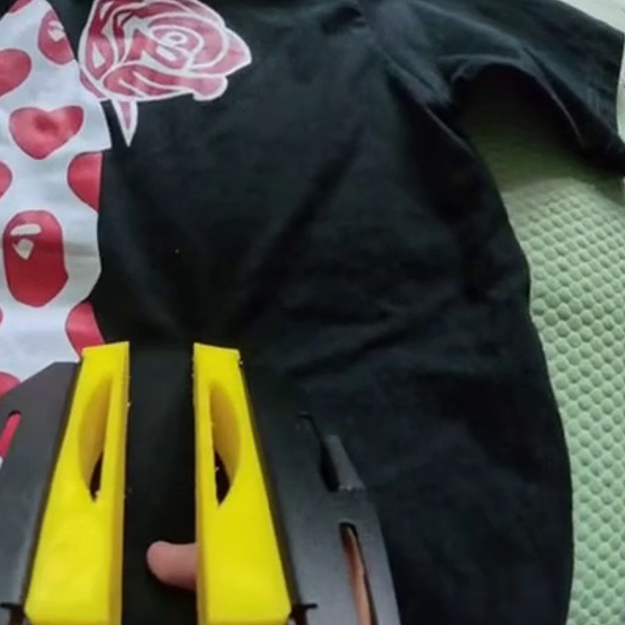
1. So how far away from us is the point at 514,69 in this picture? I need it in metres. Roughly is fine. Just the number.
0.18
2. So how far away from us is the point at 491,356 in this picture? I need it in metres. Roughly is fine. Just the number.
0.15
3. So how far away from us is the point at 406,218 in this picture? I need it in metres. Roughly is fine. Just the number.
0.17
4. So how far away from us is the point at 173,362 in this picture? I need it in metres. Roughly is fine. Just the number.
0.14
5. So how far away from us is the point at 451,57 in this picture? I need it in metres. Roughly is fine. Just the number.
0.20
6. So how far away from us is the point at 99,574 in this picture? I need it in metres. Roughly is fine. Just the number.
0.05
